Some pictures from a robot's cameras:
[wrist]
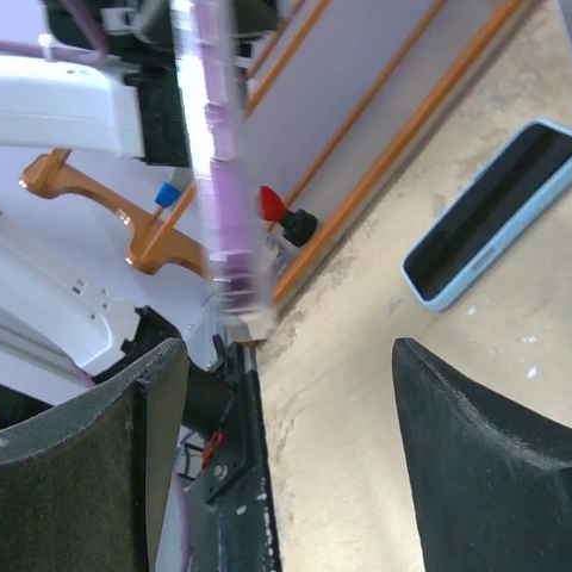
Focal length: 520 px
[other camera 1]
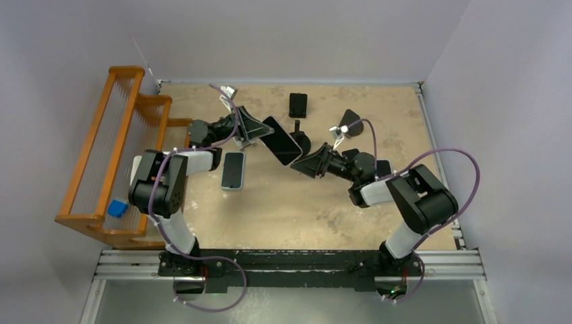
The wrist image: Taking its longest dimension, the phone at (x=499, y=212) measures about 150mm.
